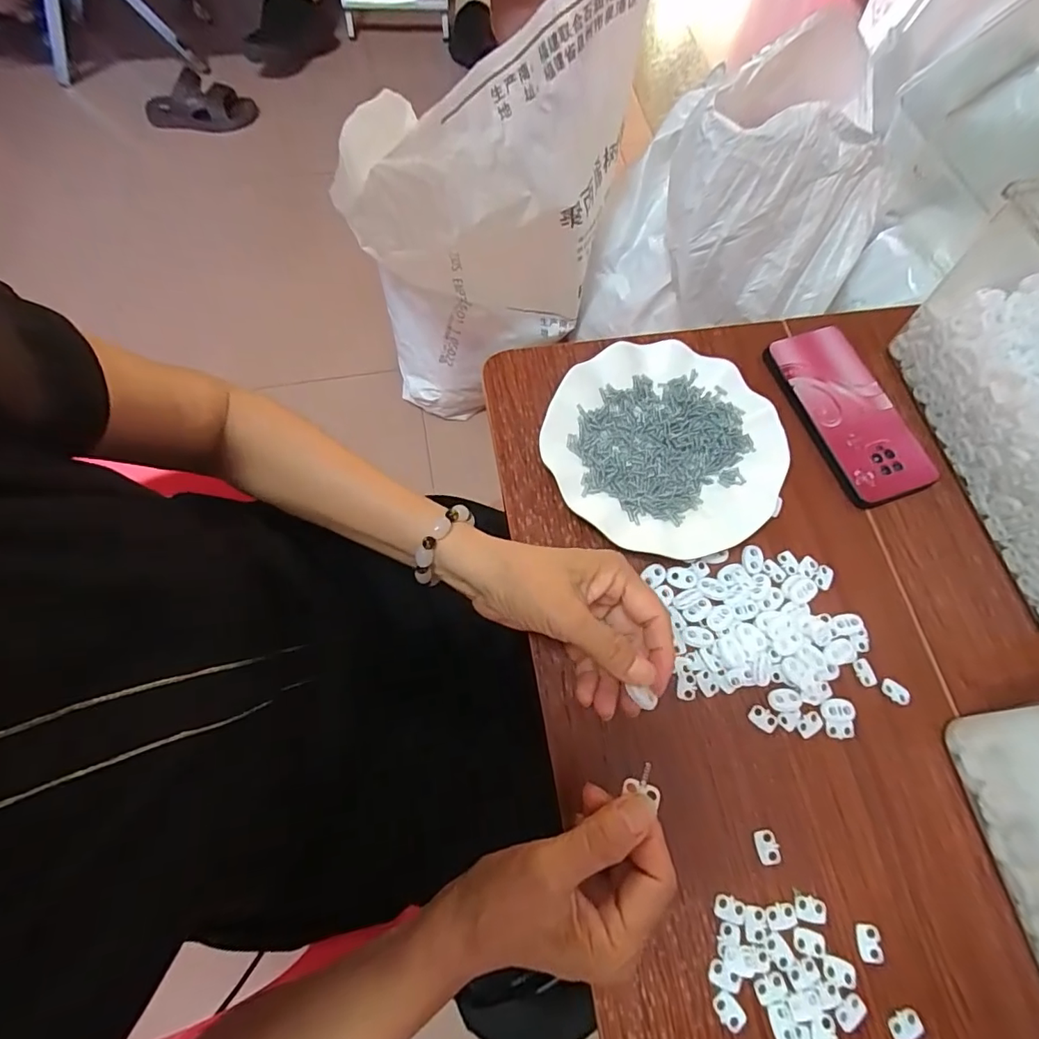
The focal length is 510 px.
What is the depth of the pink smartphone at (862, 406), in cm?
44.0
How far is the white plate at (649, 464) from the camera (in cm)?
41.0
